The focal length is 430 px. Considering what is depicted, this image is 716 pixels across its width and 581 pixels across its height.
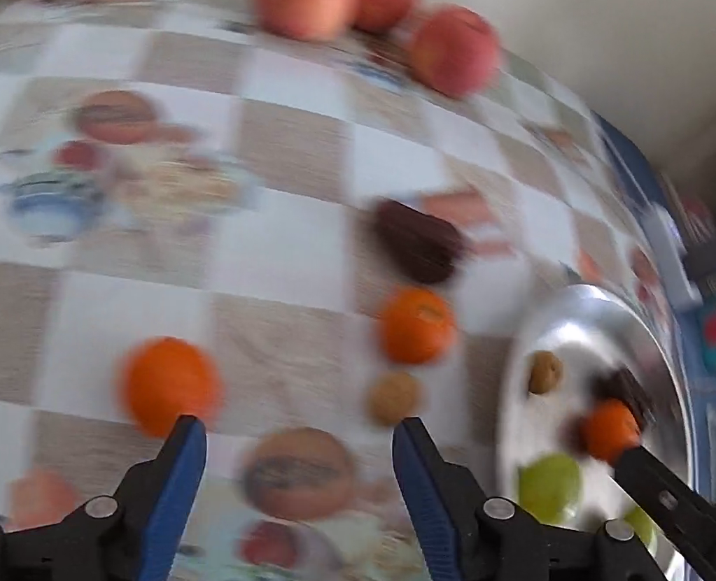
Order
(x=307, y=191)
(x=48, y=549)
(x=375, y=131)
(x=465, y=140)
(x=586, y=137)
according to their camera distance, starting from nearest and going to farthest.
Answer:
(x=48, y=549) < (x=307, y=191) < (x=375, y=131) < (x=465, y=140) < (x=586, y=137)

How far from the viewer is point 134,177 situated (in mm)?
180

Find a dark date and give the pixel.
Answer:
[418,242]

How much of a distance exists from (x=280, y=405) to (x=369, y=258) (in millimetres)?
89

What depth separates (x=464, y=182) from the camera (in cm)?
27.2

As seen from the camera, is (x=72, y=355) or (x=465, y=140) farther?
(x=465, y=140)

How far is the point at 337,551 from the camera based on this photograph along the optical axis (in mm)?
153

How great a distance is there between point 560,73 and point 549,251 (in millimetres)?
344

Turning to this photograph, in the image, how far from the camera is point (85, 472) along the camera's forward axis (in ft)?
0.407

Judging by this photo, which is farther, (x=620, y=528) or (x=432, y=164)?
(x=432, y=164)

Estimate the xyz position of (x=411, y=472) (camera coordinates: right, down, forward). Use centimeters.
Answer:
(1.4, 4.4, 9.8)

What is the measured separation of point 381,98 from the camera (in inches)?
10.94

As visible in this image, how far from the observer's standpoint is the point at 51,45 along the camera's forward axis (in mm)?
188

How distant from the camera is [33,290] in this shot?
5.55 inches

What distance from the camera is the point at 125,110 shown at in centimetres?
19.2

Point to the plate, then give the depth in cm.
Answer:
[579,319], 25.9 cm

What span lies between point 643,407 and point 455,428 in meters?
0.153

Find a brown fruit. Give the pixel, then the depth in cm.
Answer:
(393, 396), 17.4 cm

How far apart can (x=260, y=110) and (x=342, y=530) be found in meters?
0.220

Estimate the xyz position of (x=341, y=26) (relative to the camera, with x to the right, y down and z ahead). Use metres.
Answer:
(-0.006, -0.200, 0.281)
